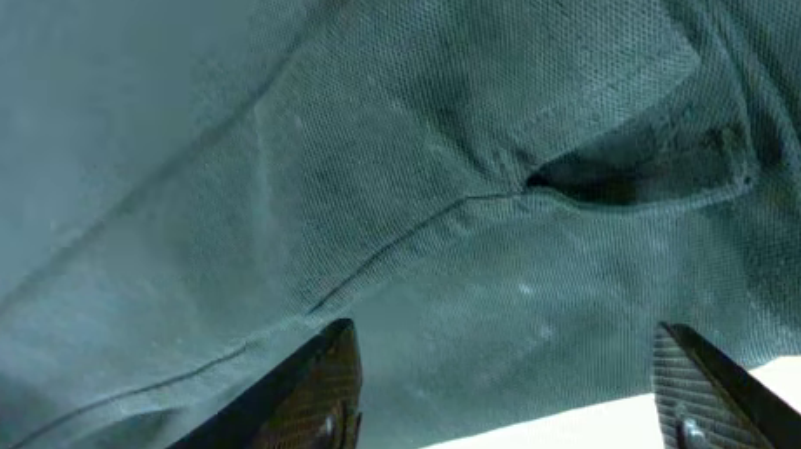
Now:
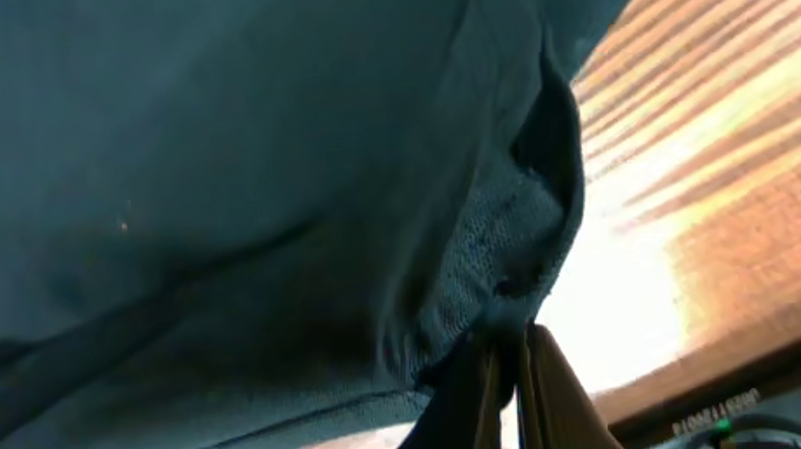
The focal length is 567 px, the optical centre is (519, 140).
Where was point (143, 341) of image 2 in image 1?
out of view
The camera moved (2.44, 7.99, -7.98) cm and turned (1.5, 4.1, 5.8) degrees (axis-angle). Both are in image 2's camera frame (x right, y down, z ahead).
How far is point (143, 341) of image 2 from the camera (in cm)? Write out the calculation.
Same point in image 1: out of view, so can't triangulate
Depth by eye: about 30.9 cm
